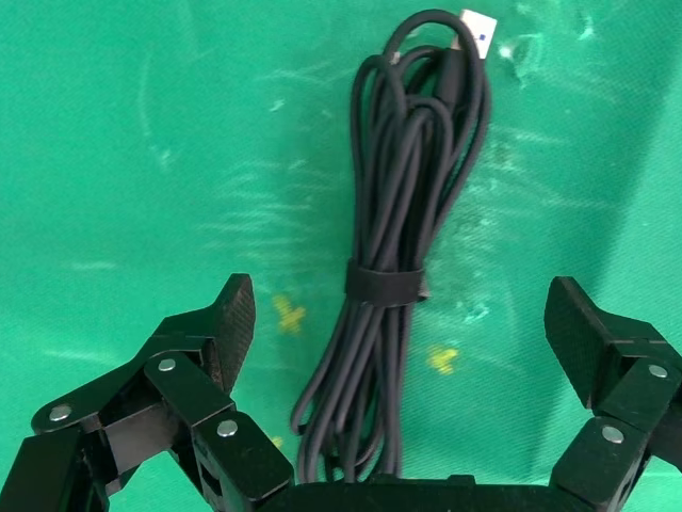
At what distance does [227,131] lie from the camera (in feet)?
0.62

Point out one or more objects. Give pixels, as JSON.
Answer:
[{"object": "cable", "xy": [392, 244]}]

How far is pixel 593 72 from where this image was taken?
166 millimetres

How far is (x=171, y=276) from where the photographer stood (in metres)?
0.21

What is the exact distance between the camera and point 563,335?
14.0 cm

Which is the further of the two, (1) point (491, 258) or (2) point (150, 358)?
(1) point (491, 258)

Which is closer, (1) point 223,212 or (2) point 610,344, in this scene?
(2) point 610,344

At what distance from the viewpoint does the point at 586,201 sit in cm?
17.9

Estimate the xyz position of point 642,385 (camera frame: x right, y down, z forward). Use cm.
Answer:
(6.4, 2.8, 9.5)

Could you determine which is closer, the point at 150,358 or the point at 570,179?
the point at 150,358

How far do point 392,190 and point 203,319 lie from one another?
0.07 meters

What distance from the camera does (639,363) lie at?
10.2cm

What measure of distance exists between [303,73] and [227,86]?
0.03 metres

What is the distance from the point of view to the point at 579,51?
0.17 metres

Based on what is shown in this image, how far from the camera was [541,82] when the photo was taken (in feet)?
0.56

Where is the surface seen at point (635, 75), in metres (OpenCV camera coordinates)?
(0.108, -0.066, 0.163)

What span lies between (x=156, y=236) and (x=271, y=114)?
0.07m

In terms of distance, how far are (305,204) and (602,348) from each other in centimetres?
12.3
